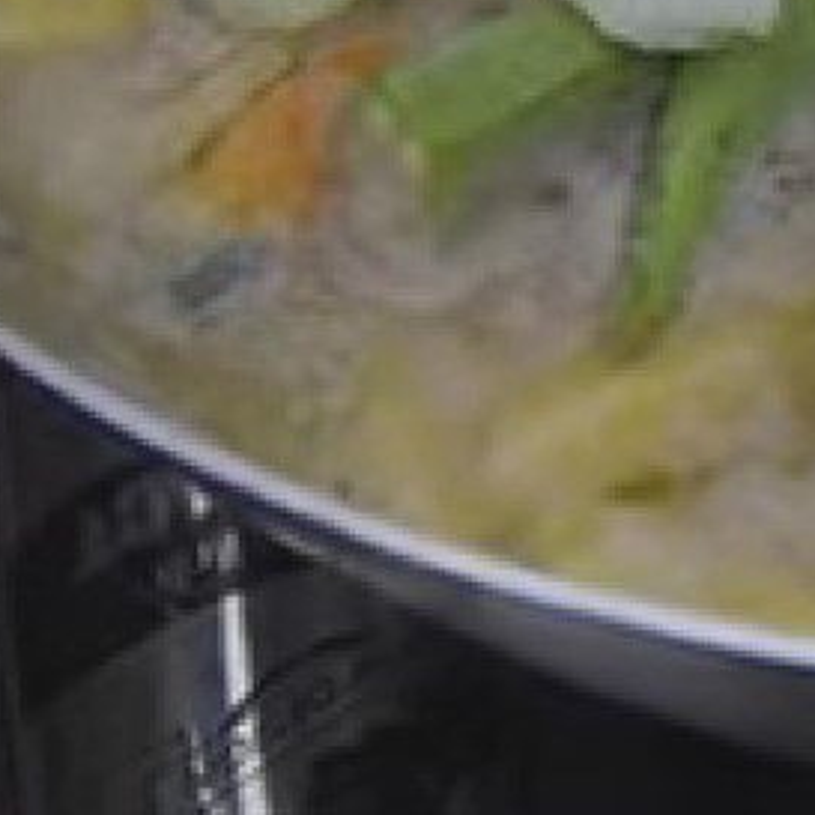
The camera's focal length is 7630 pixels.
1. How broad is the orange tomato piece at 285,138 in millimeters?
Approx. 12 mm
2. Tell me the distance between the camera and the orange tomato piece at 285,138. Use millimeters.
Approx. 860 mm
